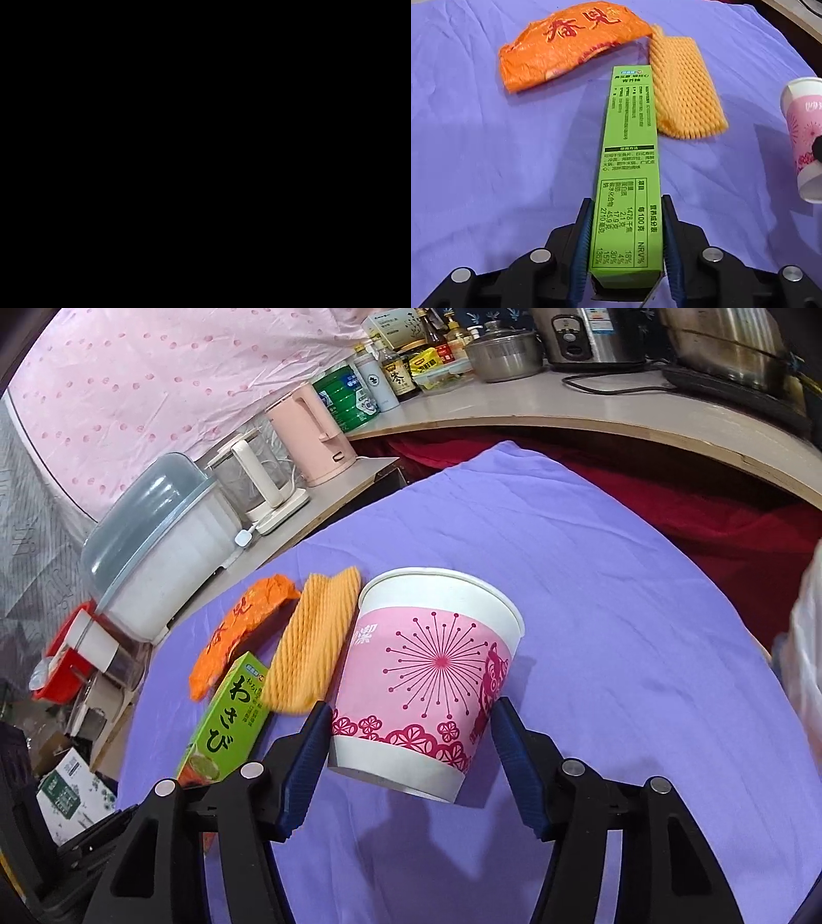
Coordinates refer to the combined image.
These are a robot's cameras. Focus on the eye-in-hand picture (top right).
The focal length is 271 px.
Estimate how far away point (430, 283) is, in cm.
10.8
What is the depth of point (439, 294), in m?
0.05
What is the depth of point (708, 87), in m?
0.23
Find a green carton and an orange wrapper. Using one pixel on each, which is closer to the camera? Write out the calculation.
Green carton: pixel (629, 174), depth ≈ 12.5 cm
Orange wrapper: pixel (572, 42), depth ≈ 20.4 cm
Comparison: 12.5 < 20.4
Answer: green carton
